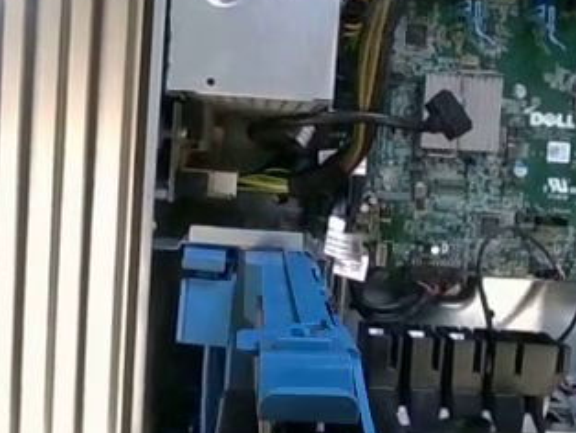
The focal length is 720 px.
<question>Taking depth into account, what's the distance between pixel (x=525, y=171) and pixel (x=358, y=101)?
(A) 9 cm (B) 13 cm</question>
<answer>B</answer>
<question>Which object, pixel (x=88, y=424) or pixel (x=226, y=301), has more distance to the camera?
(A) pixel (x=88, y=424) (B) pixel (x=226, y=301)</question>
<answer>A</answer>
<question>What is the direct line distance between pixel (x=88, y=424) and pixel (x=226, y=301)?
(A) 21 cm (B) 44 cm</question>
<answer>A</answer>
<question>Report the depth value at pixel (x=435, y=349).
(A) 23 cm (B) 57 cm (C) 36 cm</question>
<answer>C</answer>
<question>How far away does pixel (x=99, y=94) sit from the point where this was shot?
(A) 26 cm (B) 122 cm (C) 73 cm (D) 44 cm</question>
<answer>D</answer>
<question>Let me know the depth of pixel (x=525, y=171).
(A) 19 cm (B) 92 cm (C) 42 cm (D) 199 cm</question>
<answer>C</answer>
